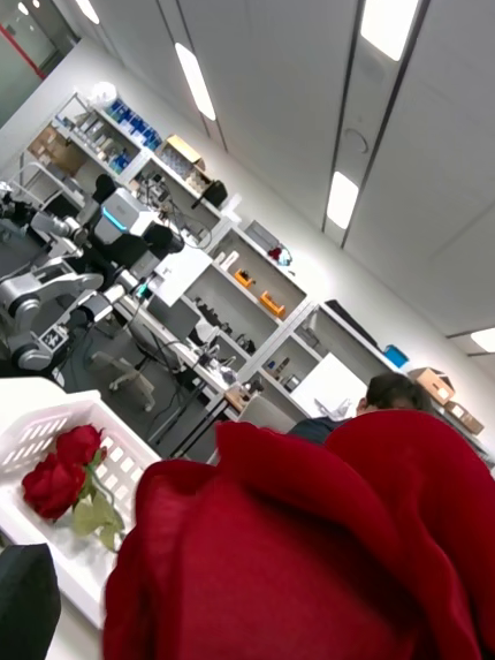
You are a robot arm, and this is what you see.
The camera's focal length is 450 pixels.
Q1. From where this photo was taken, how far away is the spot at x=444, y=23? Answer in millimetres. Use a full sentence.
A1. The range from the camera to the spot at x=444, y=23 is 2150 mm.

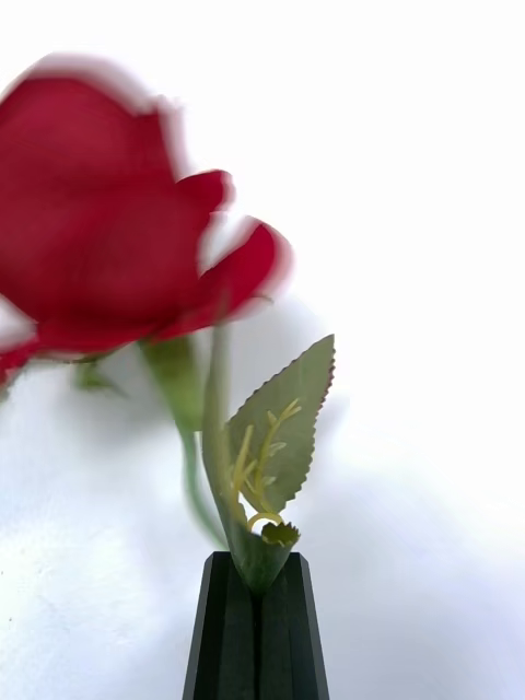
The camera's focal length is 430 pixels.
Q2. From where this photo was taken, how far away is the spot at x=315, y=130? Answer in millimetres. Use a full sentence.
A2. The range from the camera to the spot at x=315, y=130 is 203 mm.

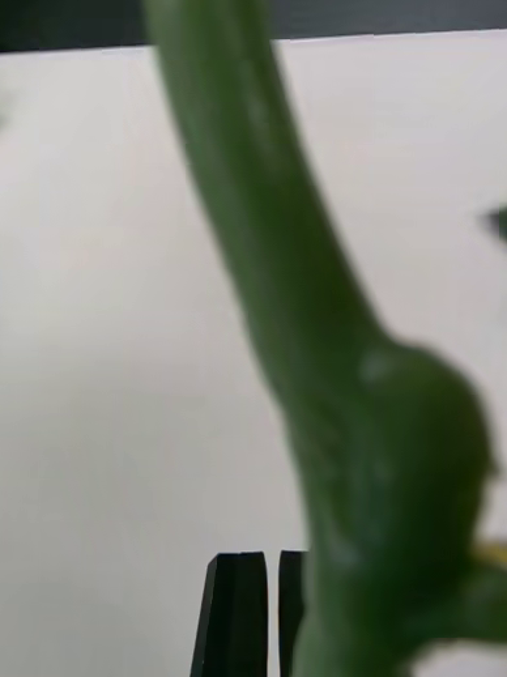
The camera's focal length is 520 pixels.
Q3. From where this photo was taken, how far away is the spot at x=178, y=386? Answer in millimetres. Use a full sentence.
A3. The range from the camera to the spot at x=178, y=386 is 340 mm.

